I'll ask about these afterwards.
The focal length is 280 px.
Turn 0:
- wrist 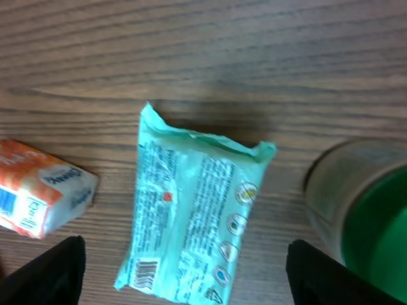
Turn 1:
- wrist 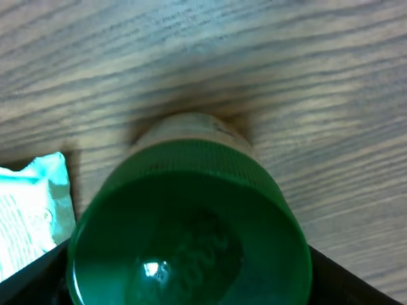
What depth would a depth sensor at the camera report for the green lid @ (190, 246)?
Around 6.9 cm
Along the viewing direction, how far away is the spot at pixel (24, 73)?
Around 13.6 cm
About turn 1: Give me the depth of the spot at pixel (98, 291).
Around 6.9 cm
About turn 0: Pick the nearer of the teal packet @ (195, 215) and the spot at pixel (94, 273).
The teal packet @ (195, 215)
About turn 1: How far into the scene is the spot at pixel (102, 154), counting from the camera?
Around 15.0 cm
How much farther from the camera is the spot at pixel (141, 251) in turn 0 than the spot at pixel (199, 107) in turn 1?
2.3 cm
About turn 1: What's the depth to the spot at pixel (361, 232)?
Around 16.7 cm
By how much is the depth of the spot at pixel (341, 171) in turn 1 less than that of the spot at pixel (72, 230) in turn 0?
4.0 cm
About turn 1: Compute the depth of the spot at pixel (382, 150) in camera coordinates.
Around 15.3 cm
